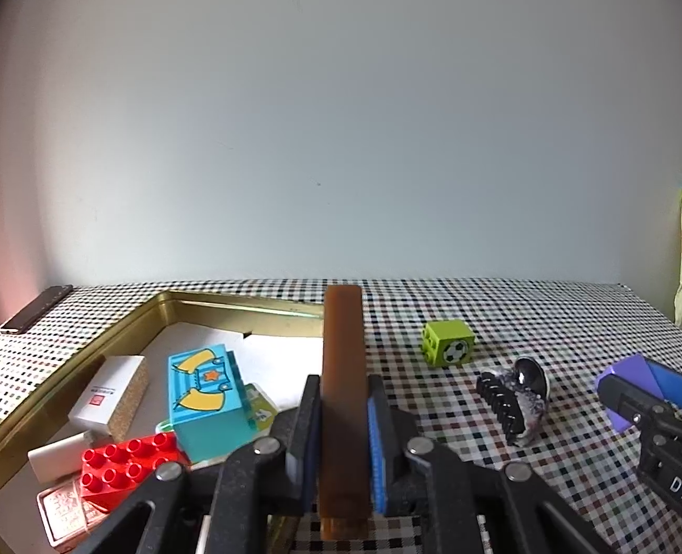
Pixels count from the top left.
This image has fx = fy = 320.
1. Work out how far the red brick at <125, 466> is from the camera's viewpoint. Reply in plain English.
It's about 0.109 m away.
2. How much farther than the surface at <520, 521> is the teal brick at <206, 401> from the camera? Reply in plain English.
0.095 m farther.
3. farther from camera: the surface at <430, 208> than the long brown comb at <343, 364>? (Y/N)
Y
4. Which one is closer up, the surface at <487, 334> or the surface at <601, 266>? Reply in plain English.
The surface at <487, 334> is closer to the camera.
